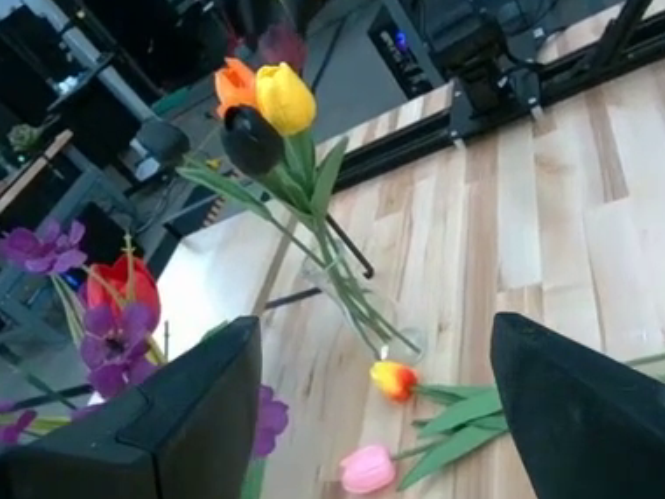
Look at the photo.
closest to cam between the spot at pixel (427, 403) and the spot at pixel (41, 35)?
The spot at pixel (427, 403)
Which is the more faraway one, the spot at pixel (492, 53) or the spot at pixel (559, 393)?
The spot at pixel (492, 53)
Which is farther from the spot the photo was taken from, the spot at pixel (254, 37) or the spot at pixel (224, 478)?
The spot at pixel (254, 37)
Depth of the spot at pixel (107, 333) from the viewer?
24.7 cm
